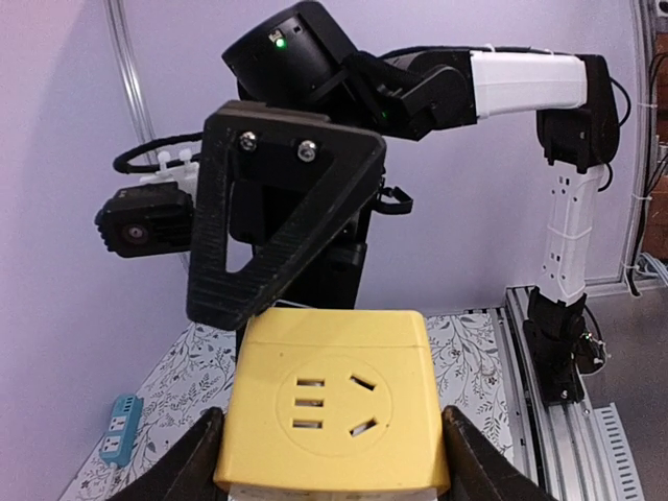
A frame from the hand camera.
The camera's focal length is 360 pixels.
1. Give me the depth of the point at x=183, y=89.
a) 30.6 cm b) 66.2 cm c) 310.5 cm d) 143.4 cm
b
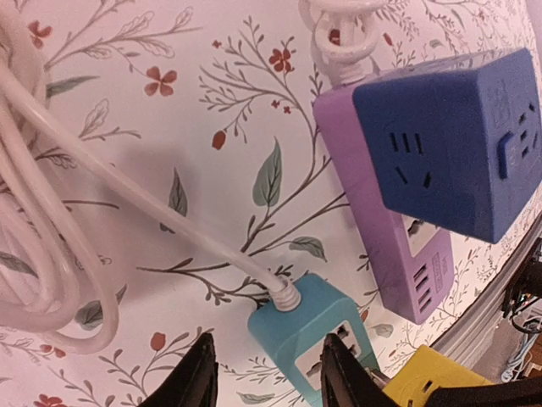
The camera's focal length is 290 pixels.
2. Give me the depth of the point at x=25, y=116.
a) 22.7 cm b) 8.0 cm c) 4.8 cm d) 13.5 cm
b
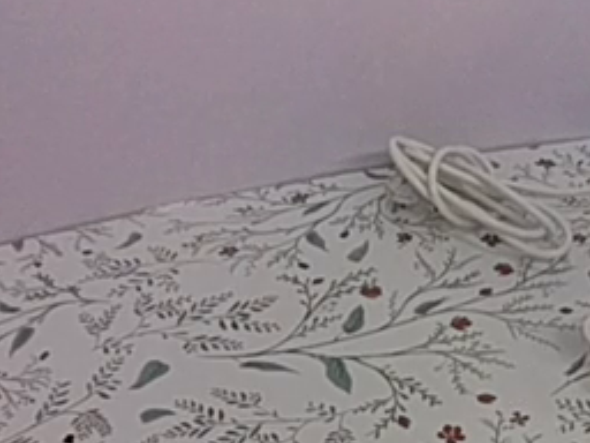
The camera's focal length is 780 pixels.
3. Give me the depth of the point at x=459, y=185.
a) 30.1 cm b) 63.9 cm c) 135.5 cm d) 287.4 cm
b
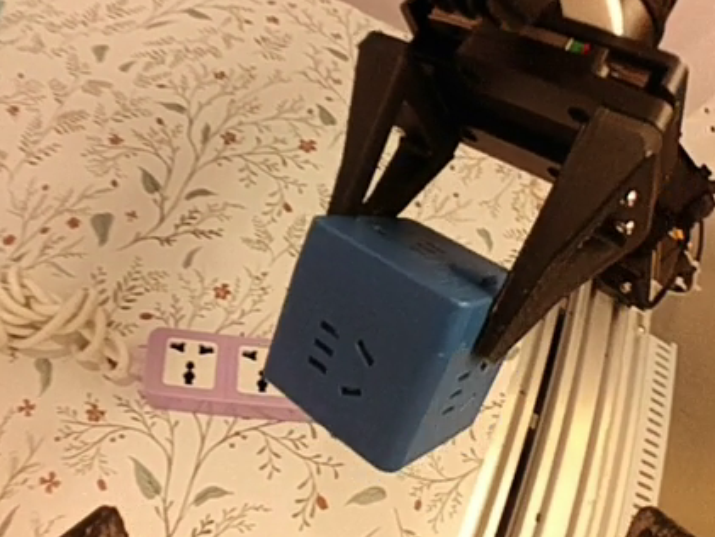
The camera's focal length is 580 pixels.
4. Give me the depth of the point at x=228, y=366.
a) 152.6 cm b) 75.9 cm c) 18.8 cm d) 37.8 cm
d
